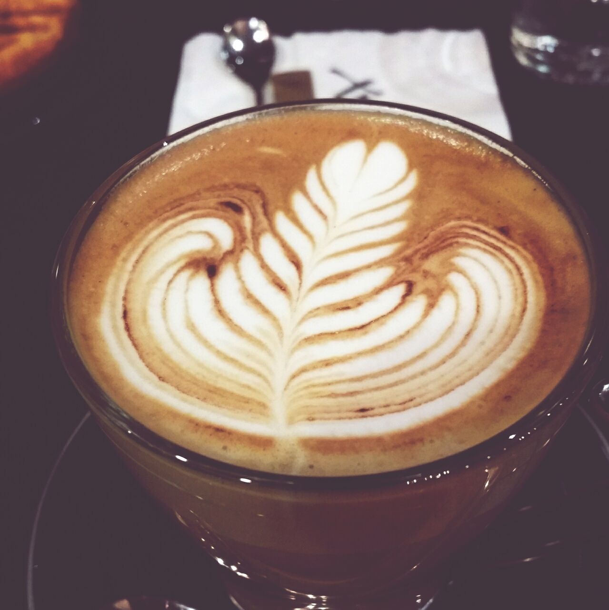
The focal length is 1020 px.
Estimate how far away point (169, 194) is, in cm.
22.1
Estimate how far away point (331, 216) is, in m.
0.22
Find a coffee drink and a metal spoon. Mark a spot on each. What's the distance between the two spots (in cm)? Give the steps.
Coffee drink: pixel (330, 293), depth ≈ 20.0 cm
Metal spoon: pixel (249, 52), depth ≈ 35.9 cm
Offset in the image plane ≈ 9.0 cm
Depth offset = 35.9 − 20.0 = 15.9 cm
Distance = √(offset in the image plane² + depth offset²) = √(9.0² + 15.9²) = 18.3 cm
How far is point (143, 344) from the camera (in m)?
0.19
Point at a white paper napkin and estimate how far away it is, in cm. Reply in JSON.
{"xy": [354, 66], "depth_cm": 36.2}
